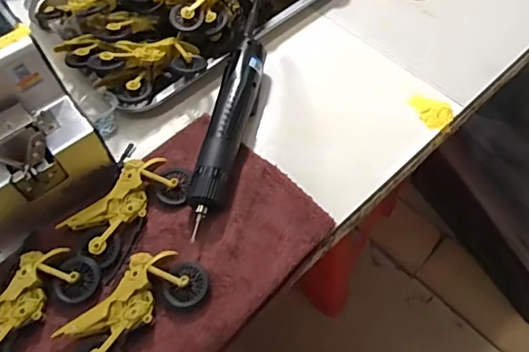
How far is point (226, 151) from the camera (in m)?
0.472
